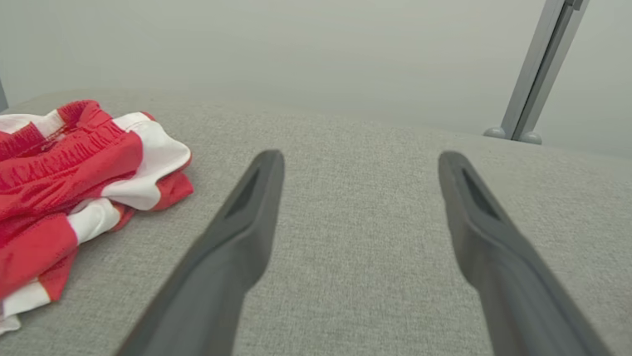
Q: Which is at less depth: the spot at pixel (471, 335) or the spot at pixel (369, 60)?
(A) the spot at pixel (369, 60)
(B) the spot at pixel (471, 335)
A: B
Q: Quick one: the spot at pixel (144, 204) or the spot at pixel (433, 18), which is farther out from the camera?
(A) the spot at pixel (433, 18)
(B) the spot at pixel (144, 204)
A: A
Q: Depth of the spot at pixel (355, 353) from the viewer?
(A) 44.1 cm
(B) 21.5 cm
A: B
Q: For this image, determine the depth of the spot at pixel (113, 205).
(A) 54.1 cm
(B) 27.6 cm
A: B
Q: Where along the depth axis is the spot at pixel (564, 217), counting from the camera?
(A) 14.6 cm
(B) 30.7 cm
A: B
